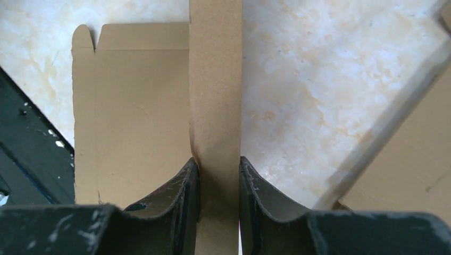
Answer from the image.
fingertips—the plain brown corrugated paper box seen at 403,183 distance?
(A) 2.6 in (B) 4.5 in (C) 8.1 in
C
Is the arm lined up on the cardboard seen at 215,14, give or take 2 in?
(A) No (B) Yes
A
Distance the end effector must still advance to draw even with the cardboard seen at 215,14?
(A) 2.8 in (B) 1.7 in
B
